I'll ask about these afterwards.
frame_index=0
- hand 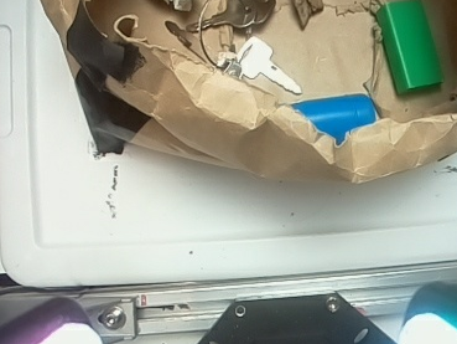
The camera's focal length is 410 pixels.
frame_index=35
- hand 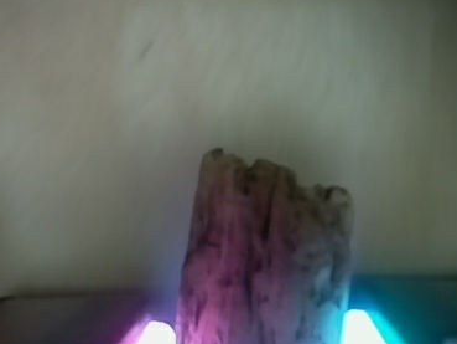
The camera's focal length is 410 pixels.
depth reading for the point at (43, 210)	7.8 cm
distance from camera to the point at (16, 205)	7.8 cm
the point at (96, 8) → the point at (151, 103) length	2.1 cm
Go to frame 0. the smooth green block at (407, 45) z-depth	27.1 cm
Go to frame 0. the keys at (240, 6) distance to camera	28.8 cm
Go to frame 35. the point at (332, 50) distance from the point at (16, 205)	6.8 cm
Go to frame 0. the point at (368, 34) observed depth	28.7 cm
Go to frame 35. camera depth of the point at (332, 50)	7.8 cm
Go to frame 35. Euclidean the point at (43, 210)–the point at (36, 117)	1.8 cm
